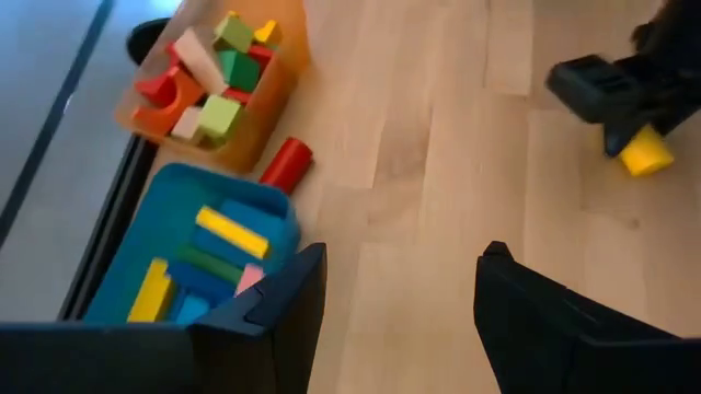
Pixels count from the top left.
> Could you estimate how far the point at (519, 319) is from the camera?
0.074 m
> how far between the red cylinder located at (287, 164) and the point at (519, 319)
0.285 m
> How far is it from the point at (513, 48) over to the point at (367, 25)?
0.160 m
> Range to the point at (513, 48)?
0.369 m
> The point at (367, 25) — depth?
0.402 m
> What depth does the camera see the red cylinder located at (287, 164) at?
0.335 m
